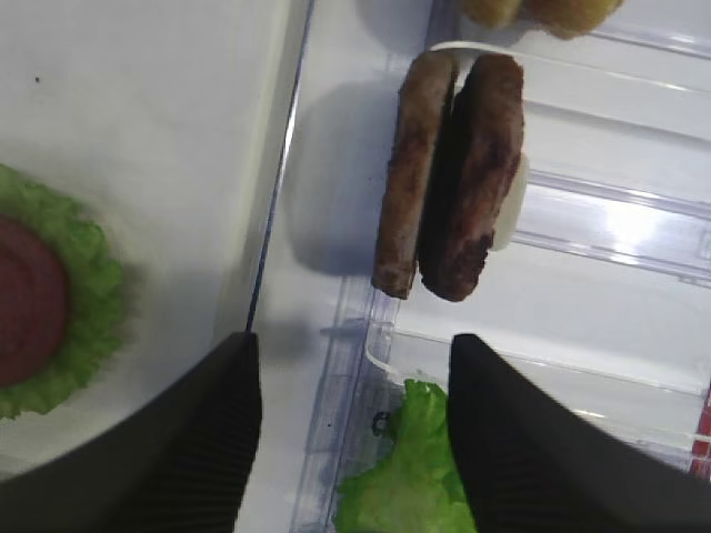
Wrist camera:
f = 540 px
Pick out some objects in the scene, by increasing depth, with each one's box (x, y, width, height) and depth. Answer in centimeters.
1. brown burger patty: [419, 54, 104, 247], 16.6 cm
2. brown burger patty: [372, 52, 87, 247], 16.8 cm
3. green lettuce leaf: [334, 381, 141, 152], 20.7 cm
4. brown burger patty: [0, 214, 69, 172], 23.6 cm
5. green lettuce leaf: [0, 164, 126, 255], 24.4 cm
6. clear plastic container: [439, 0, 272, 59], 25.0 cm
7. clear plastic container: [292, 0, 419, 533], 26.1 cm

